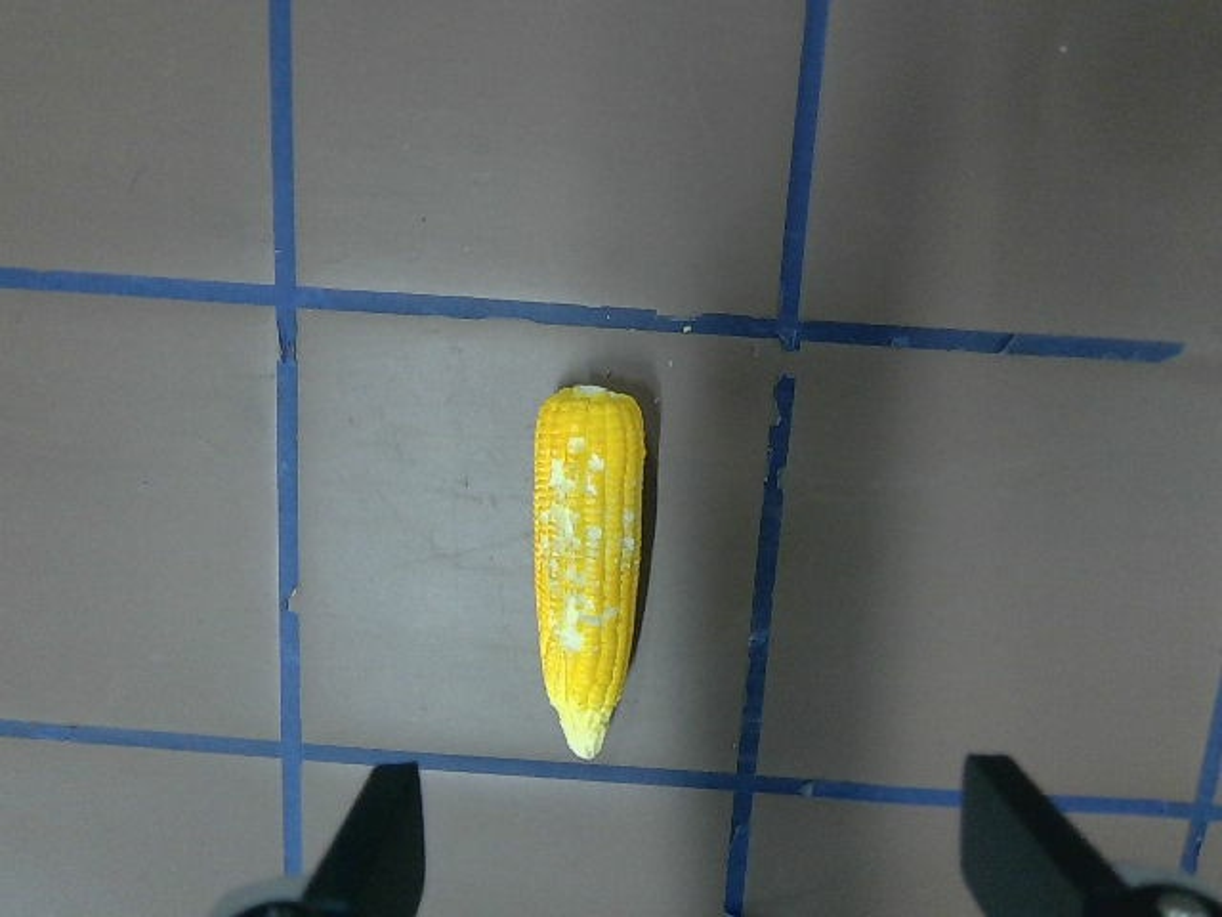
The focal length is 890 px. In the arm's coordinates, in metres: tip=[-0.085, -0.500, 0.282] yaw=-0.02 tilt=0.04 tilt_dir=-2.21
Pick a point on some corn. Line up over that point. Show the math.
Corn: pixel (592, 430)
Where the gripper would land: (656, 480)
Gap right in the picture ~ -0.031 m
Gap up in the picture ~ 0.034 m
Picture right, in the arm's axes = (cos(yaw), sin(yaw)) = (cos(-0.02), sin(-0.02)) = (1.000, -0.020)
Picture up, in the arm's axes = (-sin(yaw), cos(yaw)) = (0.020, 1.000)
Move = gap right * picture right + gap up * picture up = -0.031 * (1.000, -0.020) + 0.034 * (0.020, 1.000) = (-0.030, 0.035) m
New position = tip + move = (-0.085, -0.500) + (-0.030, 0.035) = (-0.115, -0.465) m
Length of the move = sqrt((-0.030)**2 + 0.035**2) = 0.046 m
Lined up before moving (within 0.02 m)? 0.046 >= 0.02, so no
